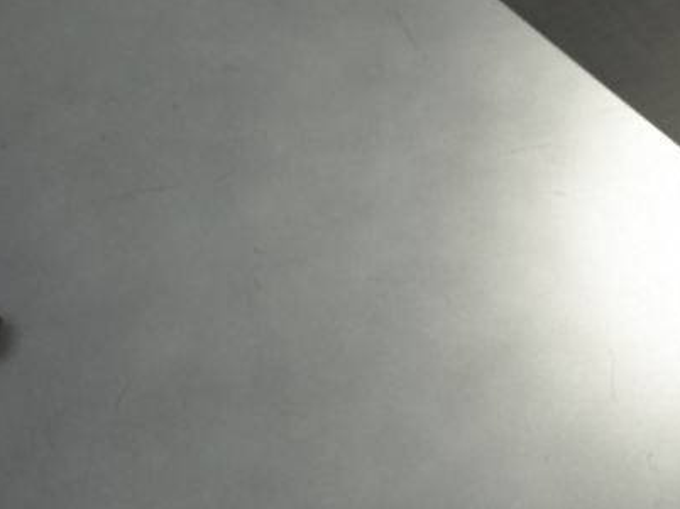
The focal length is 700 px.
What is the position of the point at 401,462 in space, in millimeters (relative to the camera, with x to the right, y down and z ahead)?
(14, 49, 161)

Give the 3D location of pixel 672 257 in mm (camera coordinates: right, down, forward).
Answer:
(87, 1, 175)

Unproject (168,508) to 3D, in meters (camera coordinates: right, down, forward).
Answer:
(-0.040, 0.059, 0.164)

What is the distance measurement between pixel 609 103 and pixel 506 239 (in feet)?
0.176

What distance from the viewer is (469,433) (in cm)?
16.2

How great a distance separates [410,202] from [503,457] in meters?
0.073

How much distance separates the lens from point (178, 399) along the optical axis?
6.89 inches

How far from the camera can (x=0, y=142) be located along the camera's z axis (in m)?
0.215

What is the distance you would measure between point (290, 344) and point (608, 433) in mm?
81

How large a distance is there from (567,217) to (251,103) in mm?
97

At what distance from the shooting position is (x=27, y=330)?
188 millimetres

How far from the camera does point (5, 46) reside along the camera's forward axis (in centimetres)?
23.1

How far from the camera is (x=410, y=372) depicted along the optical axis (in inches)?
6.71

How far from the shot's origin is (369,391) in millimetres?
170

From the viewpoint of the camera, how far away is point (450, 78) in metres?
0.208

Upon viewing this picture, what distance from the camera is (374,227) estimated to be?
189 mm
